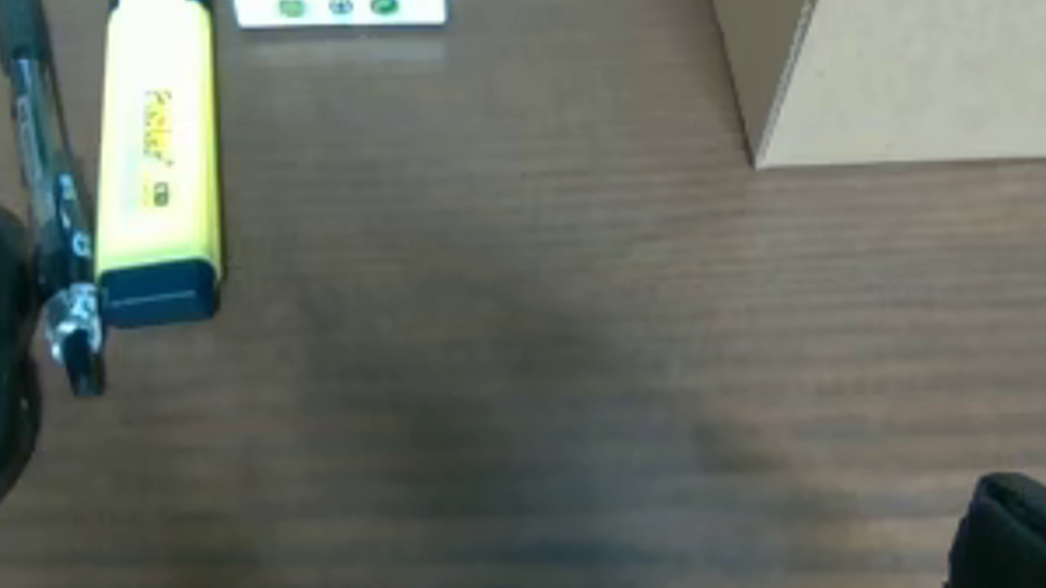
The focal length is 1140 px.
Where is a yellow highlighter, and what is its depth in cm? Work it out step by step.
Location: (155, 131)
Opposite edges: (103, 117), (215, 117)
Apparent size = 215 − 103 = 112 px
Actual size ≈ 2.5 cm
Distance from the camera = focal length × actual size ÷ apparent size = 1140 × 2.5 ÷ 112 = 25.4 cm
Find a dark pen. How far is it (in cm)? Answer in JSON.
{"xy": [15, 5], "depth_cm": 28.3}
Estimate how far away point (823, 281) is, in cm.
23.8
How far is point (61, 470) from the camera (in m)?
0.218
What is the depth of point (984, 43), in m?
0.226
